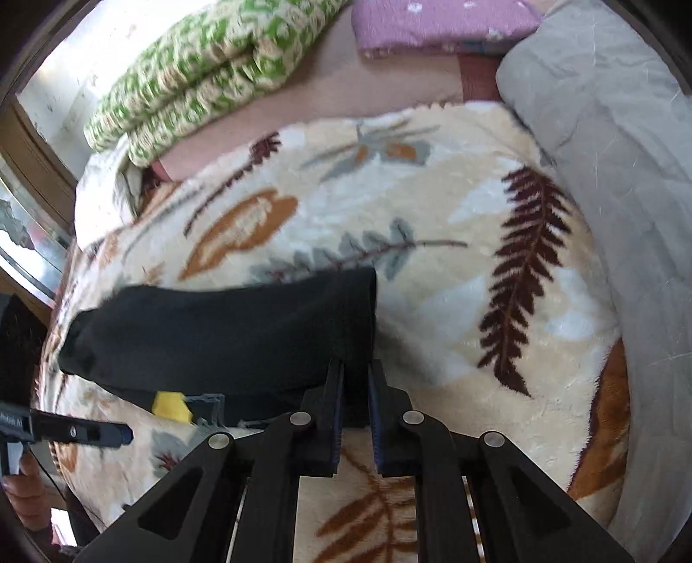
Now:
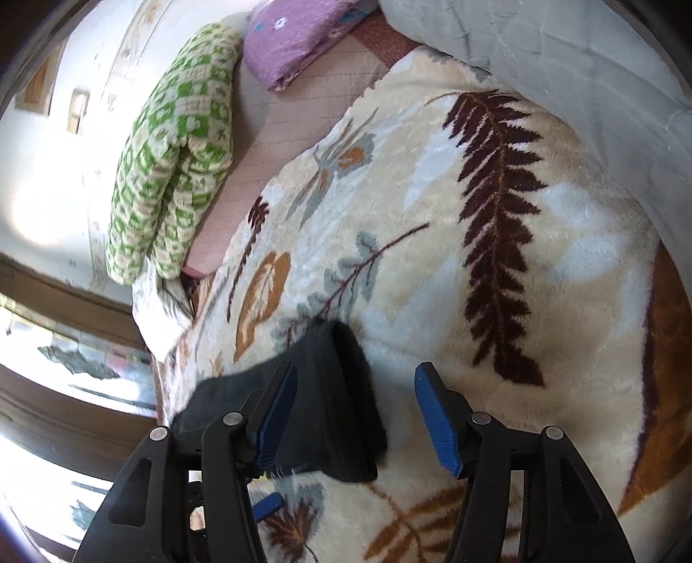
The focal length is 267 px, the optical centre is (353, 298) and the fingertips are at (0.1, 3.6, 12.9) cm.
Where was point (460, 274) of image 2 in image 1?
[483, 295]
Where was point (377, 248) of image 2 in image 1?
[412, 240]
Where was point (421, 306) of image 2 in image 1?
[441, 304]
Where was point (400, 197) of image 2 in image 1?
[447, 211]
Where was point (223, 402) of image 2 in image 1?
[157, 317]
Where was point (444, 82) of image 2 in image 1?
[512, 146]
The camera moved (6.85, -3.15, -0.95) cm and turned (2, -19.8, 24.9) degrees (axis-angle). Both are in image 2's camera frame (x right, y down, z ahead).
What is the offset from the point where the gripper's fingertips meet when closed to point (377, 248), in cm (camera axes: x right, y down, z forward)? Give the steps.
Same point in image 1: (412, 240)
Lens distortion: small
Corrected for the turn = (412, 240) rotated by (-2, 19.8, -24.9) degrees = (483, 200)
Parallax in x = 483 - 377 = 106 px
Pixels from centre = 483 - 353 = 130 px
Depth = (focal length · move right - pixels from centre · move ahead) / parallax = (267 · 6.85 - 130 · (-0.95)) / 106 = (1828.95 - (-123.5)) / 106 = 1952.45 / 106 = 18.4 cm
Right of the camera = (x - centre x) · depth / focal length = (377 - 353) · 18.4 / 267 = 1.7 cm
Down from the camera = (y - centre y) · depth / focal length = (248 - 298) · 18.4 / 267 = -3.4 cm
From the fingertips = (right, down, depth) - fingertips = (1.7, -3.4, 18.4) - (0.1, 3.6, 12.9) = (1.6, -7.0, 5.5) cm
Between the fingers? no
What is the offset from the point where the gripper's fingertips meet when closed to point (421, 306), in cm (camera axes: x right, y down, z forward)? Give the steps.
Same point in image 1: (441, 304)
Lens distortion: small
Corrected for the turn = (441, 304) rotated by (-2, 19.8, -24.9) degrees = (553, 248)
Parallax in x = 553 - 421 = 132 px
Pixels from centre = 553 - 353 = 200 px
Depth = (focal length · move right - pixels from centre · move ahead) / parallax = (267 · 6.85 - 200 · (-0.95)) / 132 = (1828.95 - (-190)) / 132 = 2018.95 / 132 = 15.3 cm
Right of the camera = (x - centre x) · depth / focal length = (421 - 353) · 15.3 / 267 = 3.9 cm
Down from the camera = (y - centre y) · depth / focal length = (306 - 298) · 15.3 / 267 = 0.5 cm
From the fingertips = (right, down, depth) - fingertips = (3.9, 0.5, 15.3) - (0.1, 3.6, 12.9) = (3.8, -3.1, 2.4) cm
Between the fingers? no
